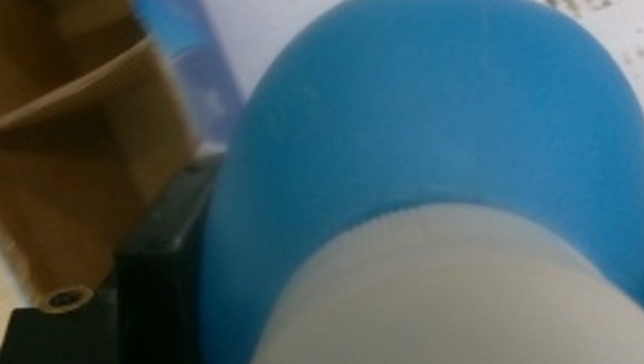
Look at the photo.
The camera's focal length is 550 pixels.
Distance of pixel <16, 105> from the lens? Answer: 29.0 centimeters
What's the camera's distance to pixel <80, 52>? Answer: 37.5 centimeters
camera to pixel <67, 24> distance pls Answer: 37.2 centimeters
How far is pixel <16, 105> located from pixel <34, 240>? Answer: 7.9 centimeters
Is the gap between the camera and pixel <184, 82> smaller than 10 centimeters? Reply YES or NO. Answer: NO
dist pixel <44, 187> to pixel <57, 232>? Answer: 2.5 centimeters
how far between pixel <184, 82> and pixel <67, 24> Answer: 19.4 centimeters
